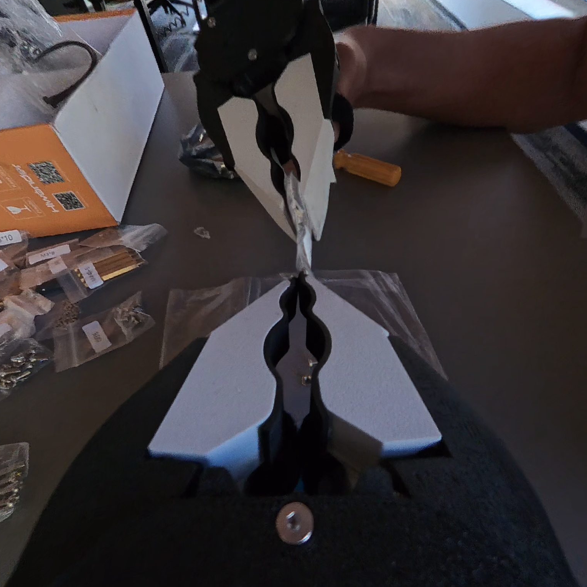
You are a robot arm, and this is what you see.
What's the distance from my viewpoint to pixel (583, 7)? No need to be exact.
Around 181 centimetres
Need to know the nearer one: pixel (247, 438) or pixel (287, 553).
Pixel (287, 553)
So how far is pixel (237, 451) from pixel (27, 136)? No need to be exact.
Around 27 centimetres
Of the two, pixel (237, 451) and pixel (27, 136), which is closest to the camera?
Pixel (237, 451)
Could you estimate how far pixel (484, 315) is from the camera? No need to be exact.
Around 20 centimetres
In this picture, how far from the camera is pixel (6, 65)? No need to be exact.
Around 36 centimetres
